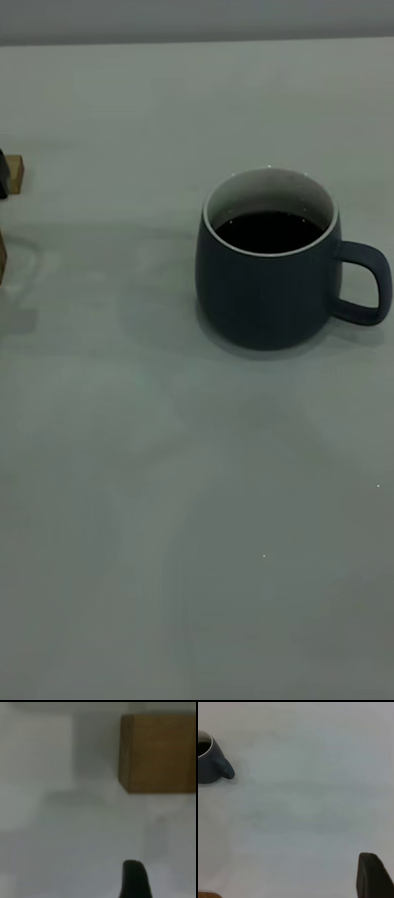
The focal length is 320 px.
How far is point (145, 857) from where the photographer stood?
17.0 centimetres

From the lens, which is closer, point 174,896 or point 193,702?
point 193,702

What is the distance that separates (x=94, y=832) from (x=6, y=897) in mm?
58

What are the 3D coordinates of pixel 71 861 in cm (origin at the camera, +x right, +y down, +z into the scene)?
(-1.4, 3.2, 16.7)

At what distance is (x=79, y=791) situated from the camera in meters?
0.16

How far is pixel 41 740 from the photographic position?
15.2 cm

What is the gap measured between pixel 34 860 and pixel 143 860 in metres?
0.06

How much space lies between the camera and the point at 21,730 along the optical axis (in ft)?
0.49

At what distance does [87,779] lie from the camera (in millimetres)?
158

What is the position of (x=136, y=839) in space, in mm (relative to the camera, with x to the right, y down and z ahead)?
(20, 21, 167)

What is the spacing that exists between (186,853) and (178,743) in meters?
0.07

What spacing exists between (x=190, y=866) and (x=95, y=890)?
0.172 ft

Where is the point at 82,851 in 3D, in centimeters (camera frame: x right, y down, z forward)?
(-0.8, 2.7, 16.6)

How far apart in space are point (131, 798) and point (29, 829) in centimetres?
5.4

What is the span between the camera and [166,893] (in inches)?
6.91

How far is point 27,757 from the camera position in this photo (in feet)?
0.50

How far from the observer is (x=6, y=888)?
167mm

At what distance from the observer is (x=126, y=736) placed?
0.14 m
